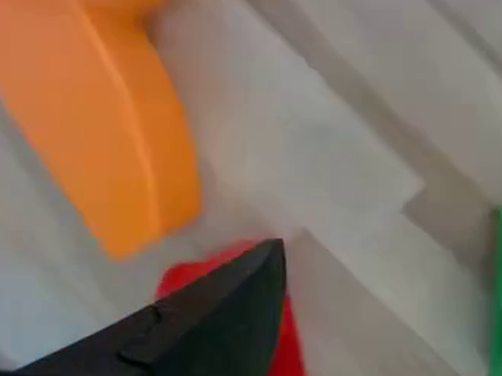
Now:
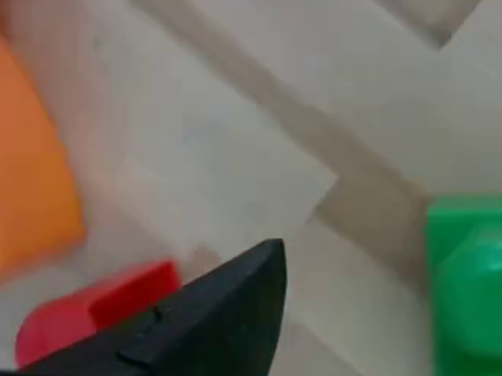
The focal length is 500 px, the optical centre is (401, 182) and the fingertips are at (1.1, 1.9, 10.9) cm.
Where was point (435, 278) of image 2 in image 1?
out of view
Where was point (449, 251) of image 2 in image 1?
out of view
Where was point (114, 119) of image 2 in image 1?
[240, 120]
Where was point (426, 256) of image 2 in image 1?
[498, 251]
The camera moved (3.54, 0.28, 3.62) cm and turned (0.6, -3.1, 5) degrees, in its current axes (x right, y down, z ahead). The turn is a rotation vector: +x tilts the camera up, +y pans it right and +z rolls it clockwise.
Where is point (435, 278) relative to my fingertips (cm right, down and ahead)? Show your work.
In image 1: out of view, so can't triangulate
Estimated depth ≈ 11.3 cm
Right of the camera = (x − centre x) × depth / focal length = (435 − 401) × 11.3 / 500 = 0.8 cm
Down from the camera = (y − centre y) × depth / focal length = (278 − 182) × 11.3 / 500 = 2.2 cm
Offset = (right, down, depth) − fingertips = (0.8, 2.2, 11.3) − (1.1, 1.9, 10.9) = (-0.3, 0.3, 0.4) cm
Between the fingers? yes
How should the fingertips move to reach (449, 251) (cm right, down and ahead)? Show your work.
In image 1: out of view, so can't triangulate
Estimated depth ≈ 11.4 cm
Right of the camera = (x − centre x) × depth / focal length = (449 − 401) × 11.4 / 500 = 1.1 cm
Down from the camera = (y − centre y) × depth / focal length = (251 − 182) × 11.4 / 500 = 1.6 cm
Offset = (right, down, depth) − fingertips = (1.1, 1.6, 11.4) − (1.1, 1.9, 10.9) = (0.0, -0.3, 0.5) cm
Between the fingers? maybe
